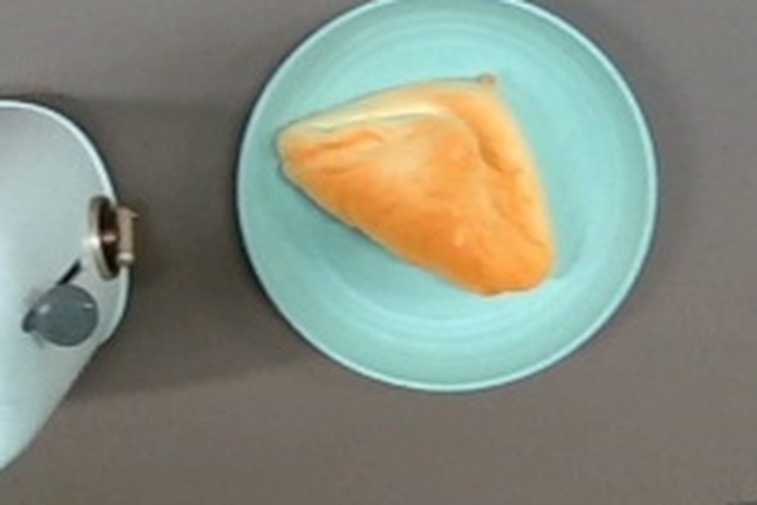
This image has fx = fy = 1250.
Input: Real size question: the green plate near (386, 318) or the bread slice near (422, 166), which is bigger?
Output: the green plate
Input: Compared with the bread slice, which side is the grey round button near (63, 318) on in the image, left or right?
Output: left
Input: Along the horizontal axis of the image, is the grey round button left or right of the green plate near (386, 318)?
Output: left
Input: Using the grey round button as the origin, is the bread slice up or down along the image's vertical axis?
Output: up
